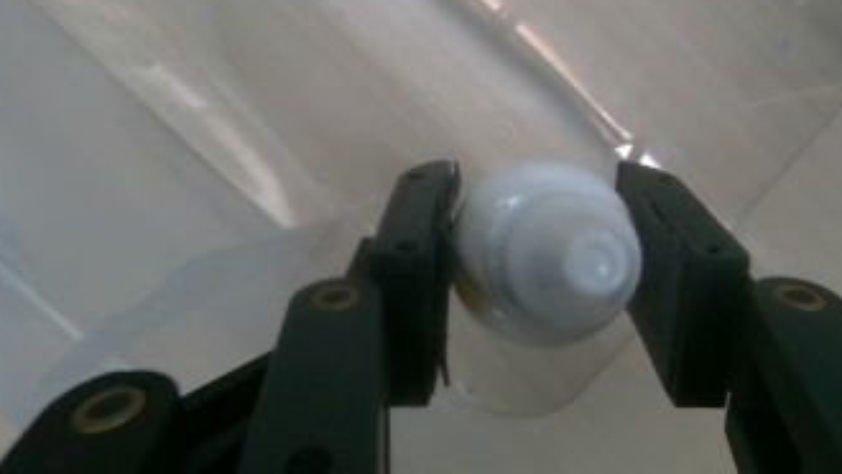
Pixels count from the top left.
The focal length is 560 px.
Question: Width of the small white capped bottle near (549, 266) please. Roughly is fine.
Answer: 3 centimeters.

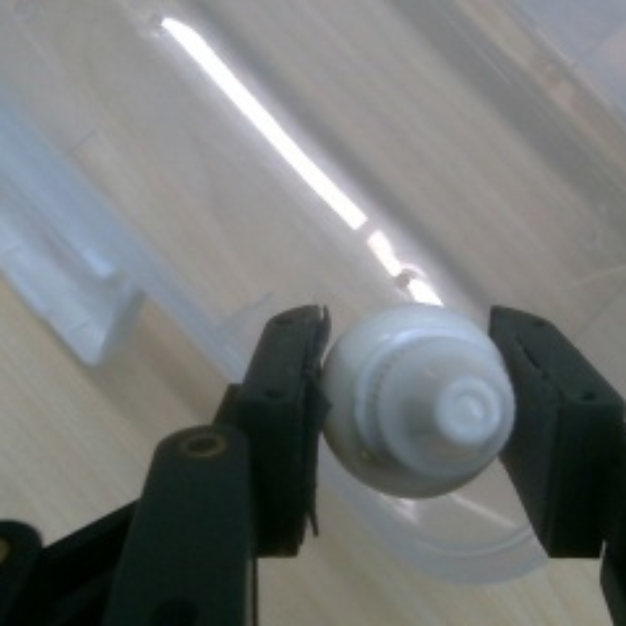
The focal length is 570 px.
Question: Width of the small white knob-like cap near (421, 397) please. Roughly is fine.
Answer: 3 centimeters.

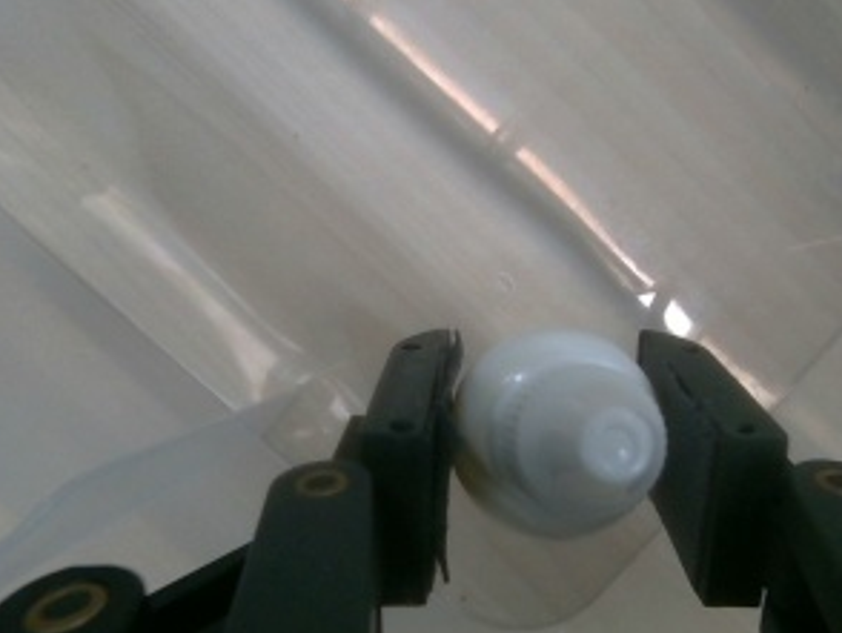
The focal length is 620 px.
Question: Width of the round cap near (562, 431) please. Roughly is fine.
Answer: 3 centimeters.

